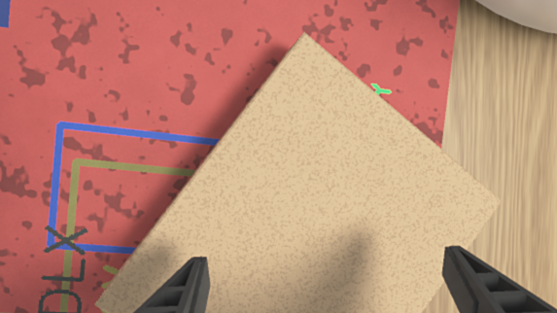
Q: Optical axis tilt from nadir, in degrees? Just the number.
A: 9
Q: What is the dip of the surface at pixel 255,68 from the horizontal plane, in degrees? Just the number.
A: 0
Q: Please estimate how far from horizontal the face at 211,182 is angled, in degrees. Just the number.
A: 0
